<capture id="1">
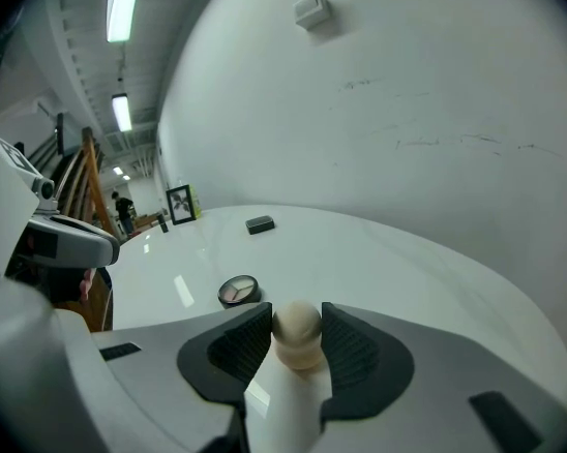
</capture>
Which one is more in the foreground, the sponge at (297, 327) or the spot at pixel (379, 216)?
sponge at (297, 327)

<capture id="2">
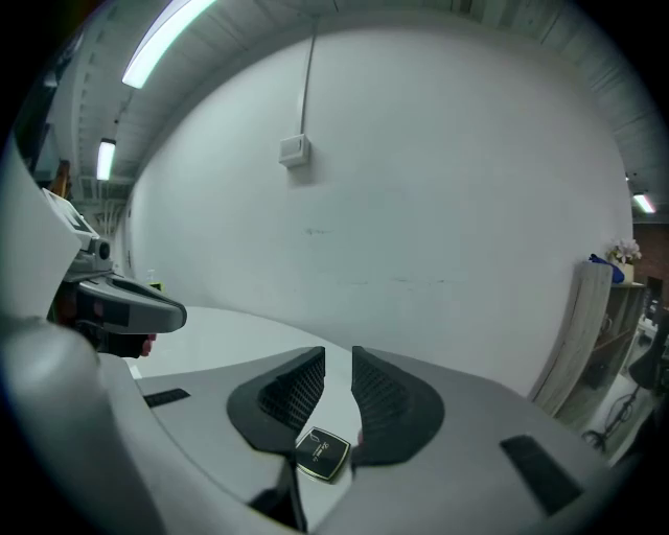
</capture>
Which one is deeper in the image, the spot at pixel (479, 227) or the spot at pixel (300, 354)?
spot at pixel (479, 227)

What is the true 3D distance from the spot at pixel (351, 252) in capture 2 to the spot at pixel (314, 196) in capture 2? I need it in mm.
209

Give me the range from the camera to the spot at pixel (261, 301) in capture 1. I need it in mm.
175

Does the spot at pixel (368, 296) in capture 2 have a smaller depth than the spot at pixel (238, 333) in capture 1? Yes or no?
No.

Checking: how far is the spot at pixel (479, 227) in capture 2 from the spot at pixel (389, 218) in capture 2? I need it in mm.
256

